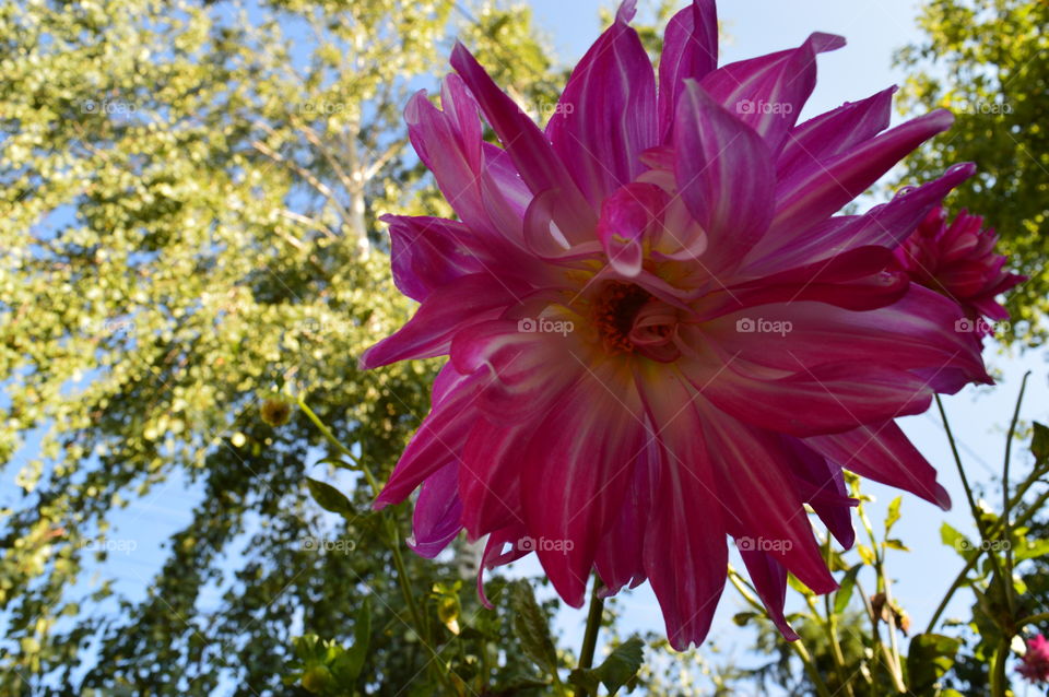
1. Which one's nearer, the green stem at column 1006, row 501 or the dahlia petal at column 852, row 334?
The dahlia petal is the nearer one.
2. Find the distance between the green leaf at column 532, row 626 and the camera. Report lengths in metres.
0.332 m.
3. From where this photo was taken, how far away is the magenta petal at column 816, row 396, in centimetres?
The magenta petal at column 816, row 396 sits about 25.0 cm away.
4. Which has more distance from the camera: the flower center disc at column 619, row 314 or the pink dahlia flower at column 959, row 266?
The pink dahlia flower, it's more distant.
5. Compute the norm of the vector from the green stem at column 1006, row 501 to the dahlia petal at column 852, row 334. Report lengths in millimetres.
That's roughly 126 mm.
